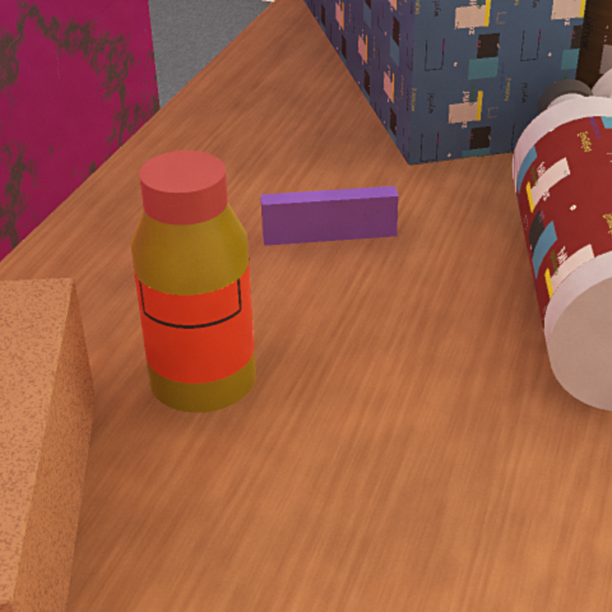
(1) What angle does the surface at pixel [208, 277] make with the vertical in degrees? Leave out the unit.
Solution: 1
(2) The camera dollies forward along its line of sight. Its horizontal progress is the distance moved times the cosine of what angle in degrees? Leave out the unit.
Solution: 37
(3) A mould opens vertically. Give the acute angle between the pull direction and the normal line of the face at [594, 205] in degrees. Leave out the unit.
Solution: 25
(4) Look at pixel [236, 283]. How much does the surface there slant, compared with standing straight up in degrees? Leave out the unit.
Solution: 1
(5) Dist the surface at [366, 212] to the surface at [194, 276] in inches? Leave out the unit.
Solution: 5.8
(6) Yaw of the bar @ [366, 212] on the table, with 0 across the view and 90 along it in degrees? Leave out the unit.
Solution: 6
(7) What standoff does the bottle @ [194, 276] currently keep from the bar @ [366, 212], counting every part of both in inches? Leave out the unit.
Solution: 3.0
